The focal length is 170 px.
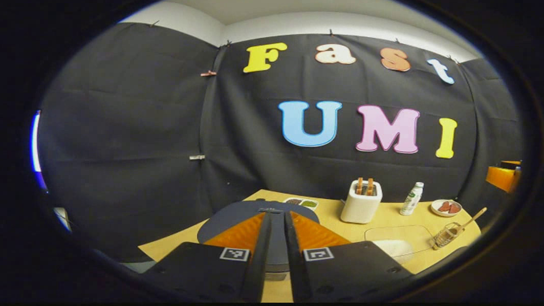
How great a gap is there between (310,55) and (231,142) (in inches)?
31.45

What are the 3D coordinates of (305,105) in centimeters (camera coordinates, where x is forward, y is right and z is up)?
(85.0, 18.5, 29.7)

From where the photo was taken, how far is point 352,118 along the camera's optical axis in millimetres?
776

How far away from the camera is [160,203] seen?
812mm

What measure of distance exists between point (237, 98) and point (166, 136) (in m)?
0.520

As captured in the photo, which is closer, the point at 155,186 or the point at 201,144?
the point at 155,186

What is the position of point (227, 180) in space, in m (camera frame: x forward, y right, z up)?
(1.069, -0.304, -0.213)

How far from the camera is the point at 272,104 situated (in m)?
0.902

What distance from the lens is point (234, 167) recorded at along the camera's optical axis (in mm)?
1043

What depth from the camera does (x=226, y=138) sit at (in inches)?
40.73

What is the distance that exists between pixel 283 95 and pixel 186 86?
63.6 cm

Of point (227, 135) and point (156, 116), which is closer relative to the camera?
point (156, 116)

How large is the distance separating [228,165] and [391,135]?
1.019 m

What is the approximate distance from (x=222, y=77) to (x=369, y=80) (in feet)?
3.078

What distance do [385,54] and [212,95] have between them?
1194mm

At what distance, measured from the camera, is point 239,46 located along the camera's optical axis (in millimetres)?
907

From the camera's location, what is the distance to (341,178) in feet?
2.764

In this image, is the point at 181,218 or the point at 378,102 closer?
the point at 378,102

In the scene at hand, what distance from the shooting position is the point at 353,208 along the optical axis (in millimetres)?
540

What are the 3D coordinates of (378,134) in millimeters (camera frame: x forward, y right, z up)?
(733, 569, 111)

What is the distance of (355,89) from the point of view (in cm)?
74.3
